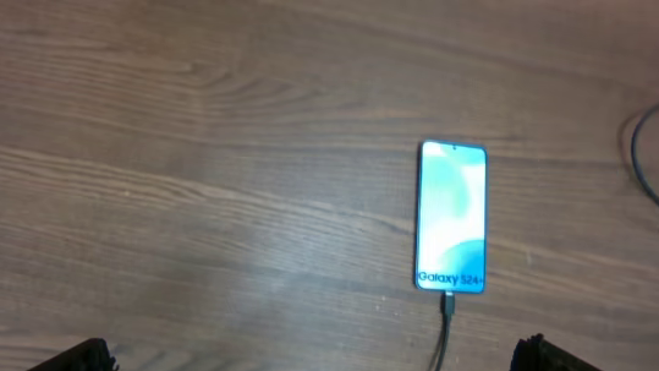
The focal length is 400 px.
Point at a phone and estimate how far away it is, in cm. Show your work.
Location: (451, 265)
Opposite edges: (450, 290), (452, 143)
Size in pixels = √((452 − 450)² + (290 − 143)²) = 147 px
Actual size ≈ 15.5 cm
Depth = focal length × actual size / size in pixels = 400 × 15.5 / 147 = 42.2 cm
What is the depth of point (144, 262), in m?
0.38
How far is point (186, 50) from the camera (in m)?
0.41
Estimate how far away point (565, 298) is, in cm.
43.0
